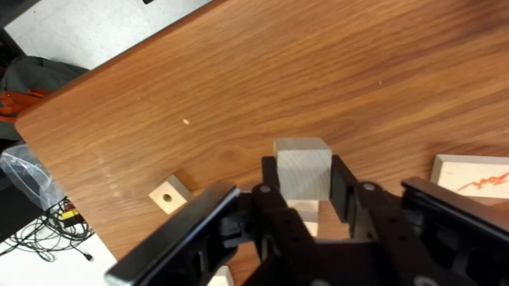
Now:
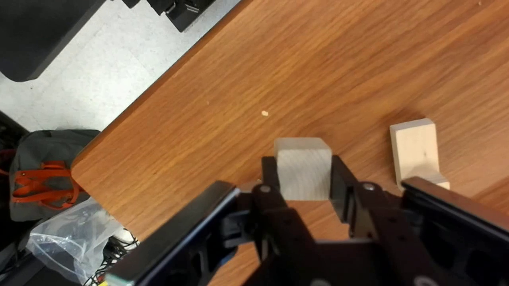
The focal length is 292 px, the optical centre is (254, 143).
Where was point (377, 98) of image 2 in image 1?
[281, 135]
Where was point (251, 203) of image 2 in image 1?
on the gripper
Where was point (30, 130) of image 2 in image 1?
[26, 53]
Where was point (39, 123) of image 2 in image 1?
[36, 48]
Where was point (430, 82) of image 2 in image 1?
[326, 135]
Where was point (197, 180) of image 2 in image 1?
[122, 160]
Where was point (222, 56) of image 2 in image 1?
[157, 63]
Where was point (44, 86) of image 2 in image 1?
[47, 13]
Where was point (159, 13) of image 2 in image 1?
out of view
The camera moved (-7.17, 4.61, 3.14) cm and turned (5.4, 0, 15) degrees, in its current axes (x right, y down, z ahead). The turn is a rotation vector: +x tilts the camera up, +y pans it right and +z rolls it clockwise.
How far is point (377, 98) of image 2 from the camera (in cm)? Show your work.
In image 1: (281, 135)
Lens distortion: small
With the camera's turn undone = (281, 135) rotated by (-5.4, 0, -15) degrees = (282, 156)
Parallax in x = 282 − 377 = -95 px
Pixels from centre = 282 − 254 = 28 px
Depth = (focal length × move right − pixels from centre × move ahead) / parallax = (292 × (-7.17) − 28 × 3.14) / (-95) = (-2093.64 − 87.92) / (-95) = -2181.56 / (-95) = 23.0 cm
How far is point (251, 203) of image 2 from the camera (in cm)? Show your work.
In image 1: it moves with the camera, so can't triangulate
Depth ≈ 12.4 cm
